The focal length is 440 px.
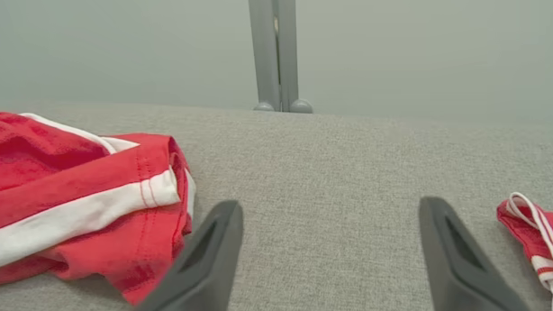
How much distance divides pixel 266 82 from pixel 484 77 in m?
0.361

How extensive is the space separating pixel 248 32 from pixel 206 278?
695mm

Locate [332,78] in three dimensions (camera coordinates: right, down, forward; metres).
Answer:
(0.097, -0.129, 0.758)

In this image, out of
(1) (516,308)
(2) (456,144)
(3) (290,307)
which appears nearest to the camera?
(1) (516,308)

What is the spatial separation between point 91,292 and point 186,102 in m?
0.612

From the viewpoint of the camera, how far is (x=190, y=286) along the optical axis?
8.3 centimetres

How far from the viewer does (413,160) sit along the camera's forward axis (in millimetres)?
350

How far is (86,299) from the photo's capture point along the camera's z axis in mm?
240

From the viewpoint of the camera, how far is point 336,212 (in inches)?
11.43

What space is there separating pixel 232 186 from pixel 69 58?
0.655 metres

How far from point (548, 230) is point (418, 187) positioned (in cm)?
9.7

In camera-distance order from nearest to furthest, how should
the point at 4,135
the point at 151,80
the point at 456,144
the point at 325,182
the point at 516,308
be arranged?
the point at 516,308, the point at 4,135, the point at 325,182, the point at 456,144, the point at 151,80

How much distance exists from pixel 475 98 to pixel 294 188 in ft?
1.693

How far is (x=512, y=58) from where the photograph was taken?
667 mm

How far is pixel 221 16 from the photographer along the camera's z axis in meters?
0.740

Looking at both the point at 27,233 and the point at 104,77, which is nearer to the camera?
the point at 27,233

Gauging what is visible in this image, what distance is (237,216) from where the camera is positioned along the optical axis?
0.340ft

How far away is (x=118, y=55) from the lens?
81.8cm

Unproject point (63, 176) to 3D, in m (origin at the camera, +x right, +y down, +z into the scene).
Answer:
(-0.116, 0.012, 0.253)

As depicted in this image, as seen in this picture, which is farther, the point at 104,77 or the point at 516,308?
the point at 104,77

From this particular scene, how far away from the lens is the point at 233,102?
0.811 m

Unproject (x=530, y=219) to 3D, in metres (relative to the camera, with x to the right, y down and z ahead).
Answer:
(0.146, 0.037, 0.242)

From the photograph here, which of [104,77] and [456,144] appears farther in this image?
[104,77]
